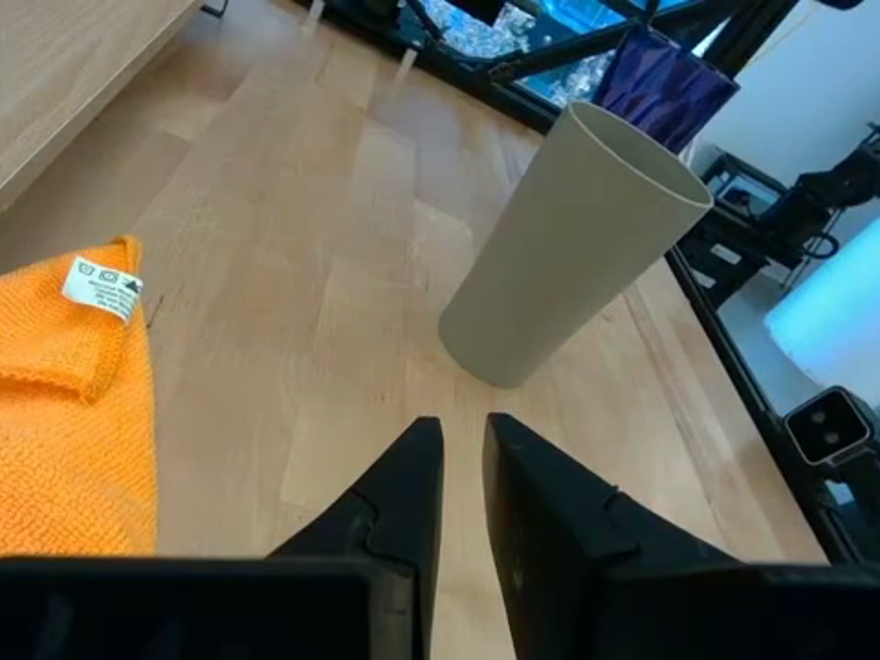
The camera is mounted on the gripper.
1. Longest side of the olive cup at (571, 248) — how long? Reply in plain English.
14.6 centimetres or so.
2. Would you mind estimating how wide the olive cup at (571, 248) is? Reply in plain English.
6.6 centimetres wide.
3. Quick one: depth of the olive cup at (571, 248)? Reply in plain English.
Somewhere near 26.0 centimetres.
